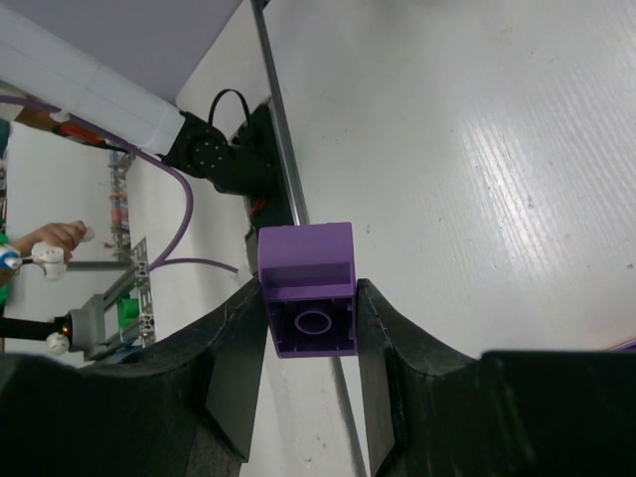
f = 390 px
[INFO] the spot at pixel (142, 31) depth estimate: 622 mm.
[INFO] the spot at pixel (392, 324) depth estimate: 96 mm.
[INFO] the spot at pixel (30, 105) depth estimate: 377 mm.
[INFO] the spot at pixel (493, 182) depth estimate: 316 mm.
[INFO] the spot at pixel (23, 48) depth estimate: 322 mm.
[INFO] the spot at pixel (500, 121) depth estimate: 314 mm.
